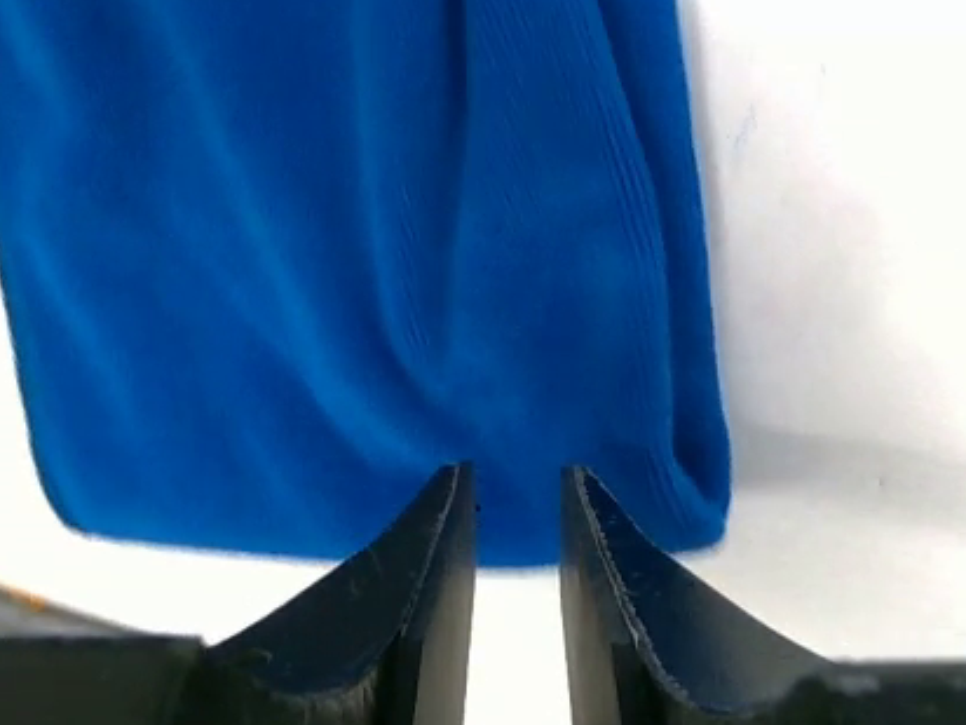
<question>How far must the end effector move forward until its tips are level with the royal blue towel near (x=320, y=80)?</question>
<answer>About 2.3 inches</answer>
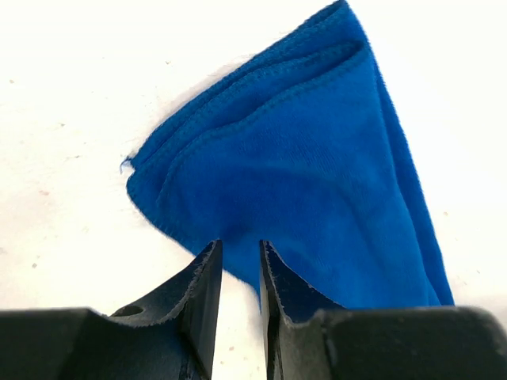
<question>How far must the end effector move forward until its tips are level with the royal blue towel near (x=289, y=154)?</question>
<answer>About 1.8 inches</answer>
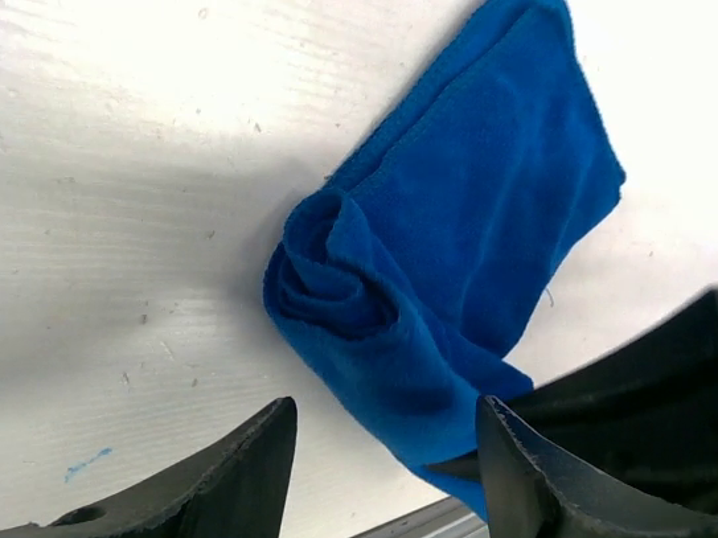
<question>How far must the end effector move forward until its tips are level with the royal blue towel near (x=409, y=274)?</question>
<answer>About 3.3 inches</answer>
